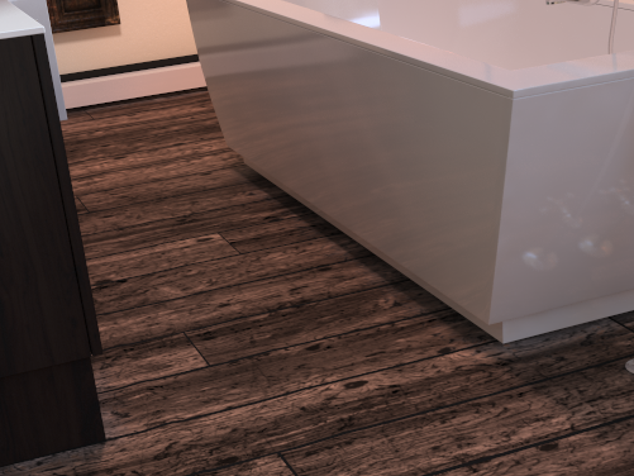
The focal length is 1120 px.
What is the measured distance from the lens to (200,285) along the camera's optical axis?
9.88ft

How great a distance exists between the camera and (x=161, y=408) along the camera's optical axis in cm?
239

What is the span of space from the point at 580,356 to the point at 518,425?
0.33 meters

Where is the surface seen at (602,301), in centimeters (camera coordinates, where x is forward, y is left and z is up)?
(258, -65, -15)

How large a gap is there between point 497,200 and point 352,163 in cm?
72

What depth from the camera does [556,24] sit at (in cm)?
311

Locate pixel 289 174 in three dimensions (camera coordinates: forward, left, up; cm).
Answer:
(340, 9, 19)

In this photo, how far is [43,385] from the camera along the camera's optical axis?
2181mm

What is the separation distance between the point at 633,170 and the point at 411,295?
2.43 ft

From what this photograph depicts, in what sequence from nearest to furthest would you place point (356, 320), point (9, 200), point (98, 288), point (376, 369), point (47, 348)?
point (9, 200) → point (47, 348) → point (376, 369) → point (356, 320) → point (98, 288)

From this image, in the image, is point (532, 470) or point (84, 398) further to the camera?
point (84, 398)

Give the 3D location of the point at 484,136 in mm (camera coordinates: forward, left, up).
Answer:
(2199, -325, 199)

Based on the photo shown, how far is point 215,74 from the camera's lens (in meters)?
3.79

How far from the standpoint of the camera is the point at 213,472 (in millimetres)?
2145

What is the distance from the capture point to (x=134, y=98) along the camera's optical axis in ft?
17.1

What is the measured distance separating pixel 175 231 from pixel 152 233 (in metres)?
0.07

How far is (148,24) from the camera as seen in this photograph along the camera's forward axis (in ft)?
17.3

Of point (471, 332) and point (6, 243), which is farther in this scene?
point (471, 332)

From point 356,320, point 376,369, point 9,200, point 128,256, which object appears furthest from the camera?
point 128,256

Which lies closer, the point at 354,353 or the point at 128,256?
the point at 354,353

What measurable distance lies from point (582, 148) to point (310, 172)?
113 cm

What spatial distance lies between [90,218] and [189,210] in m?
0.32

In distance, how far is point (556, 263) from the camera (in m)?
2.39
